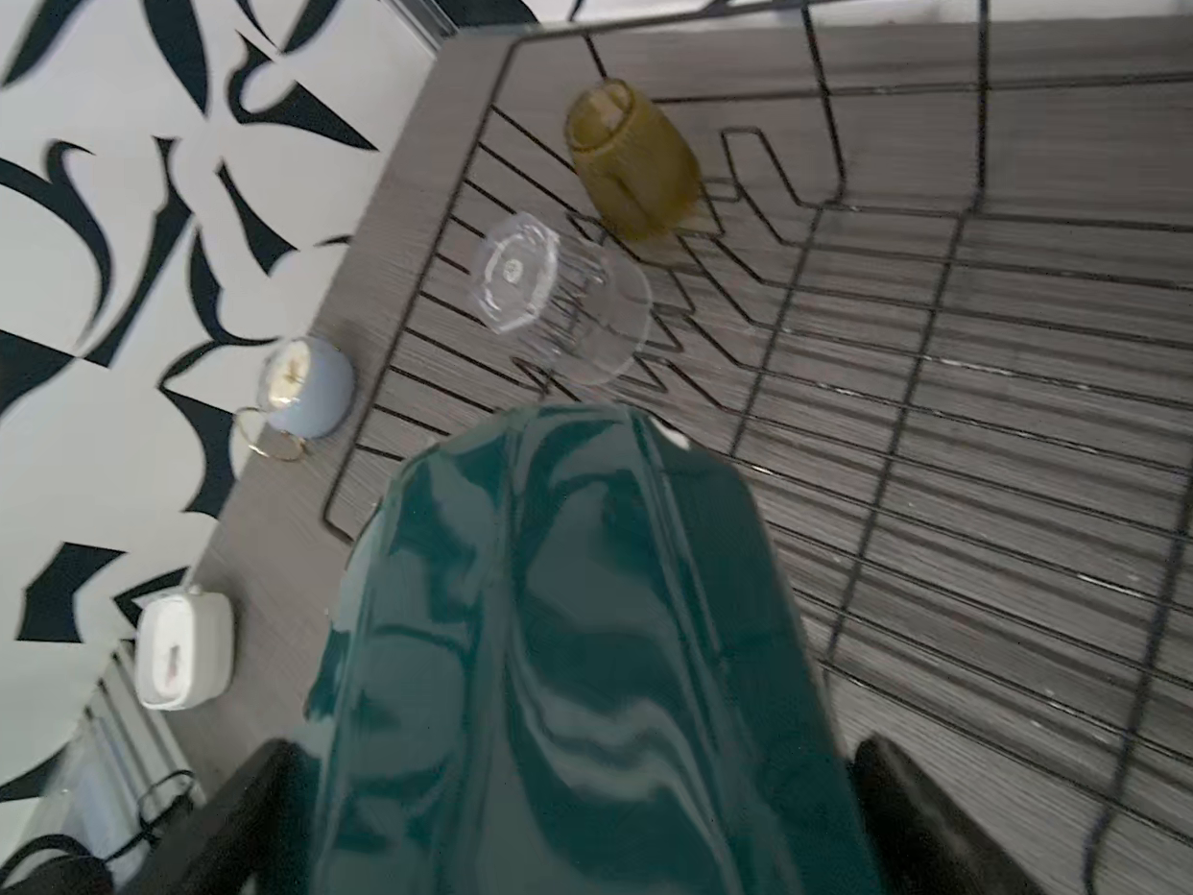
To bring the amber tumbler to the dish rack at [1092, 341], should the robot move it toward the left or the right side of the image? Right.
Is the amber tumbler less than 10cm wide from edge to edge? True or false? True.
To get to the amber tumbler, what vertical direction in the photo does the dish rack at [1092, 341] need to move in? Up.
